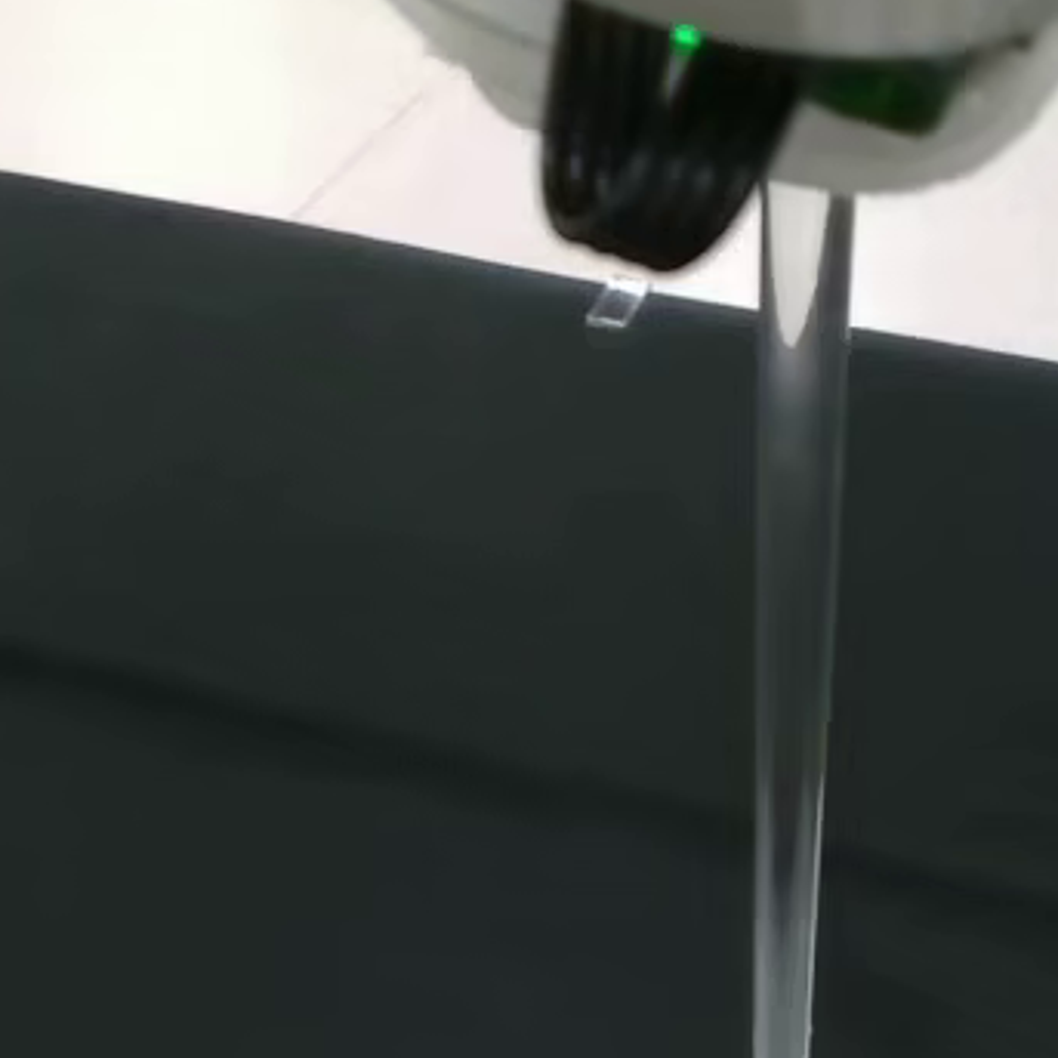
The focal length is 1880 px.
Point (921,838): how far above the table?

Approximately 0 mm.

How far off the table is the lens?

Approximately 386 mm.

